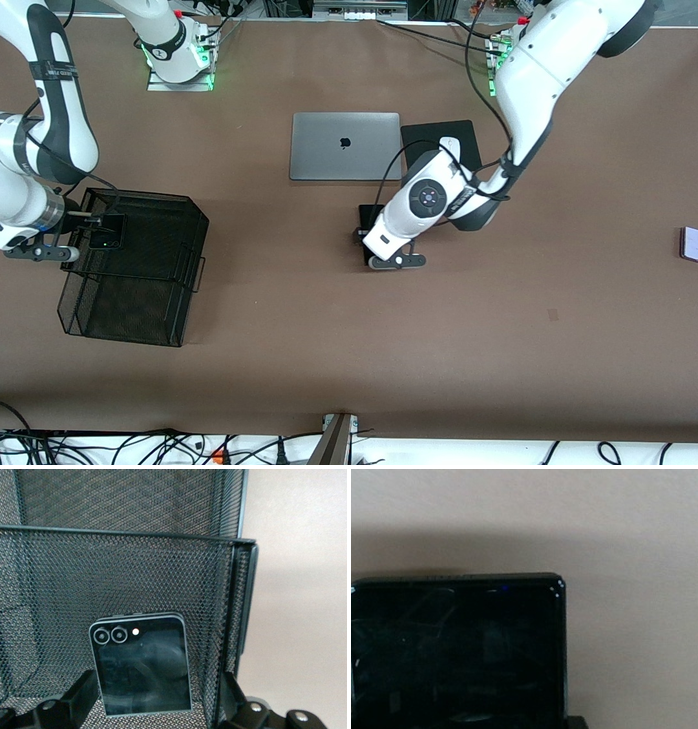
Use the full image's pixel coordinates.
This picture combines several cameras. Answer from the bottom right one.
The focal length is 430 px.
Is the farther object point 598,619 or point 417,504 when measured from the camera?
point 598,619

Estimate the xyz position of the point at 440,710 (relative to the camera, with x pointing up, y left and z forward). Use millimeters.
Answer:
(-34, 26, 131)

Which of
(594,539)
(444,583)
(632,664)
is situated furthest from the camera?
(632,664)

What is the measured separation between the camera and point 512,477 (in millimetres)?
158

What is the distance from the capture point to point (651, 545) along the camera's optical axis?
0.596 feet

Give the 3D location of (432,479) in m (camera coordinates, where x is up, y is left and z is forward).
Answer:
(0.043, 0.033, 0.150)

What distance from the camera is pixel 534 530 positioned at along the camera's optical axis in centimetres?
16.6

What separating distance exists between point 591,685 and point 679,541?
0.237 feet

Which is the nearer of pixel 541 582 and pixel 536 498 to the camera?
pixel 541 582

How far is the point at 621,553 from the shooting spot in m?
0.179

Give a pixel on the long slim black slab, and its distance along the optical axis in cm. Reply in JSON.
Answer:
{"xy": [454, 654], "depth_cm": 12.9}

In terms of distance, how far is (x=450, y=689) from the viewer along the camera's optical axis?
0.130 meters

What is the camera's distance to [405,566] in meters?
0.155

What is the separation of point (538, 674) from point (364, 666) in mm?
53

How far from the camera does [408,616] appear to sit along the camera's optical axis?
0.127 m

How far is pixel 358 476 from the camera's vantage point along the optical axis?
14.2 cm

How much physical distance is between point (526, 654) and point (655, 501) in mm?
91
